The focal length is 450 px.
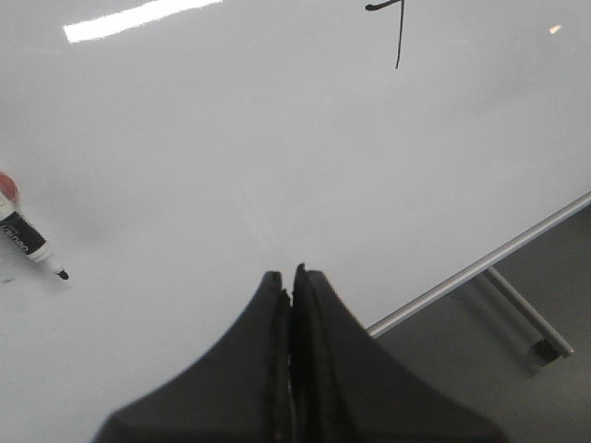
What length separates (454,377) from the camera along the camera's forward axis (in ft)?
3.857

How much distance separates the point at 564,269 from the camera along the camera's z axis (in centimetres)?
138.9

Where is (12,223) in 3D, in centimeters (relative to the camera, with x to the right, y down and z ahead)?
(-17.8, 1.4, 28.7)

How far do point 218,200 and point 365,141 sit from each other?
0.148 meters

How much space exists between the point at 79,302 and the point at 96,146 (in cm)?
12.0

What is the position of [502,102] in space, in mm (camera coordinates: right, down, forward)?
(220, -104, 485)

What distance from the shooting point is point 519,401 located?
3.766 feet

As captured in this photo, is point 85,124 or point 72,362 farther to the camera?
point 72,362

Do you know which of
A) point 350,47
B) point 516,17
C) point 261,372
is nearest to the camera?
point 261,372

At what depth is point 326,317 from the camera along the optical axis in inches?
3.72

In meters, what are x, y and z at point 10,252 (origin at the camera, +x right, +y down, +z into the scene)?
(-0.196, 0.035, 0.313)

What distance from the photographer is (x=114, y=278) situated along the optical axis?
1.153 feet

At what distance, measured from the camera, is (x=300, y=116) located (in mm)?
386

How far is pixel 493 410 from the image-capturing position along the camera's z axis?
1.131m

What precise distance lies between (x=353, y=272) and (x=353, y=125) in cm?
15.0

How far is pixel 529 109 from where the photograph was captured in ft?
1.664

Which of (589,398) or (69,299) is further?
(589,398)

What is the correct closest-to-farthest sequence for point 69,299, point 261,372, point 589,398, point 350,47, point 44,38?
point 261,372, point 44,38, point 69,299, point 350,47, point 589,398

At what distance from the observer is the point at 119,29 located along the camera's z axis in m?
0.306

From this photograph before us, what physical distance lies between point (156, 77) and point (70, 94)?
57 millimetres

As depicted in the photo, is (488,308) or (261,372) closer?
(261,372)

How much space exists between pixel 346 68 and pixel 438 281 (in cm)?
27.2

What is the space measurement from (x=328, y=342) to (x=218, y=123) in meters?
0.293
